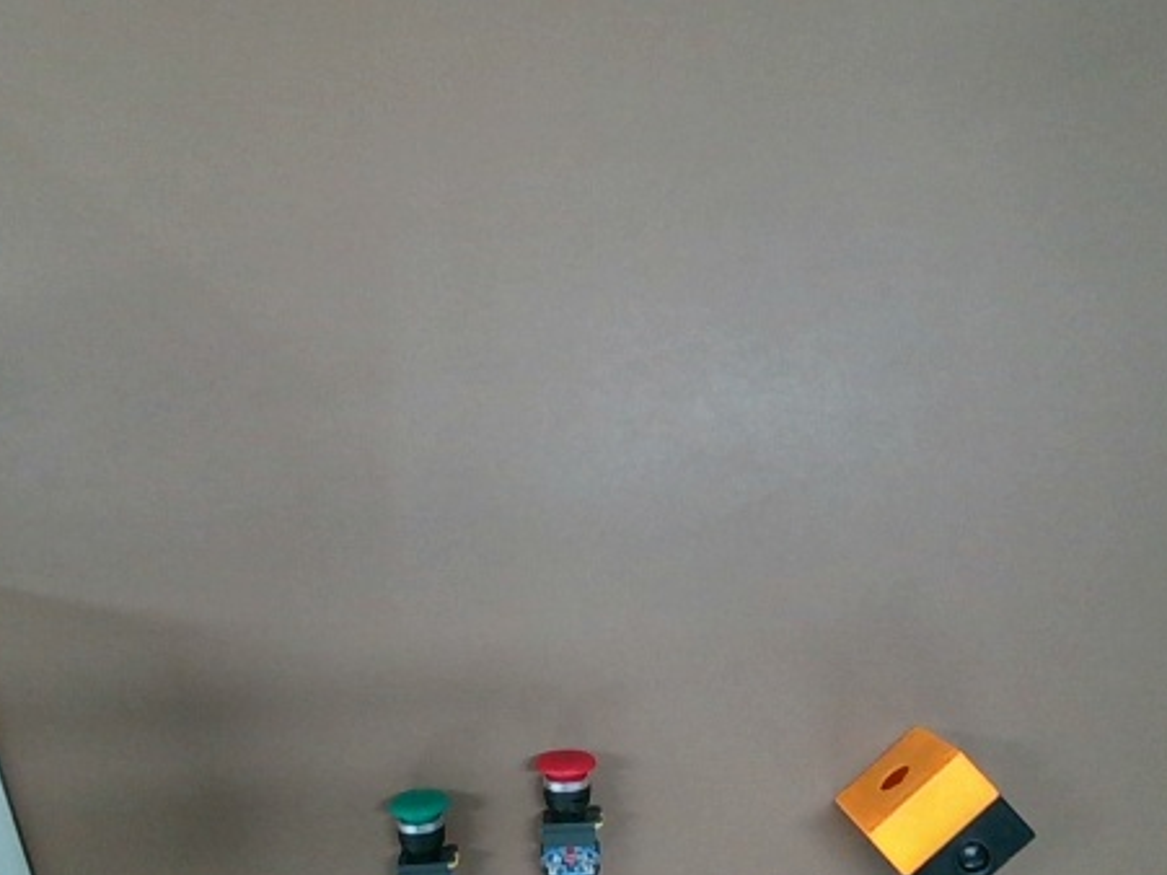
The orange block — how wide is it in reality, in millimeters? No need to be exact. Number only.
71
